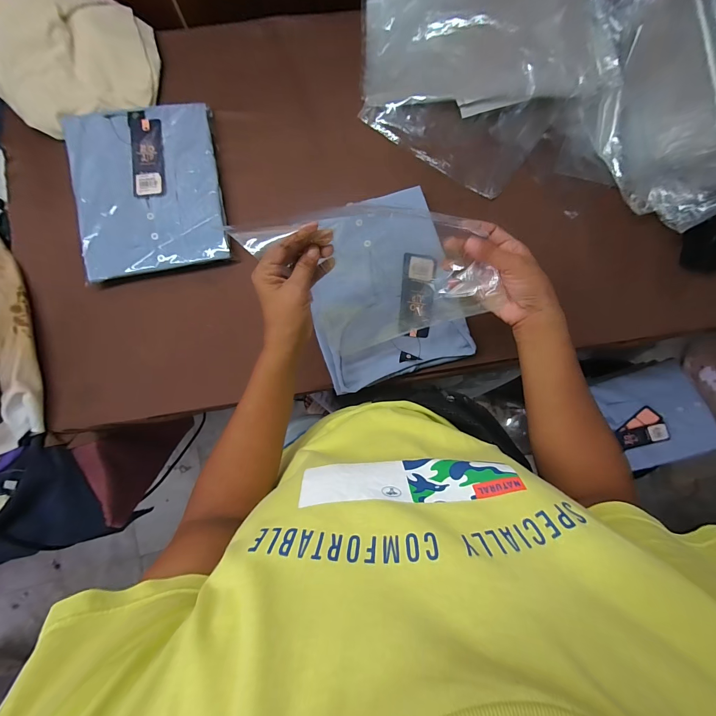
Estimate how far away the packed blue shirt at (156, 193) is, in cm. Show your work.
Endpoints: (135, 111), (159, 272)
Real size ≈ 25.5 cm
Apparent size = sqrt((159 - 135)^2 + (272 - 111)^2) = 163 px
Focal length ≈ 320 px
Depth = focal length * real size / apparent size = 320 * 25.5 / 163 = 50.1 cm
